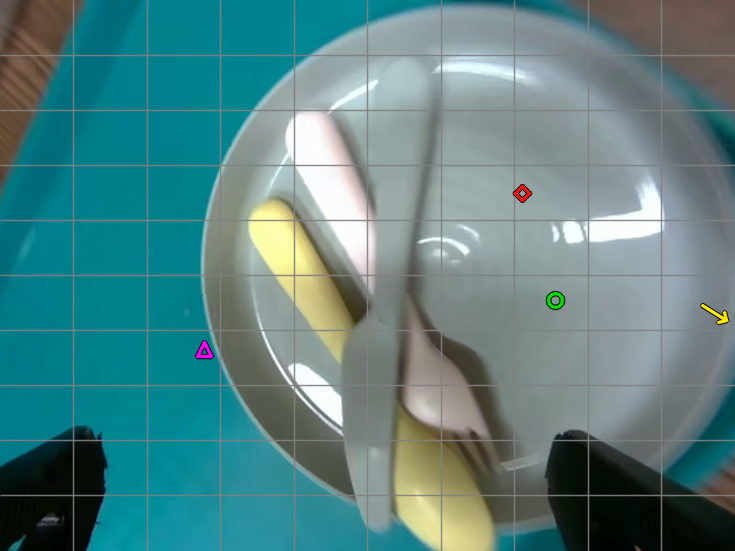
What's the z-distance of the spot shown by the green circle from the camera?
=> The depth is 7.3 inches.
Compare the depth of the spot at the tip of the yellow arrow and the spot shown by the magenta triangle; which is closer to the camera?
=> The spot at the tip of the yellow arrow is in front.
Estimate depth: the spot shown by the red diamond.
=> 7.2 inches, roughly.
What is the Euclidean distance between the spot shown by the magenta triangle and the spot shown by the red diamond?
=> About 6.1 inches apart.
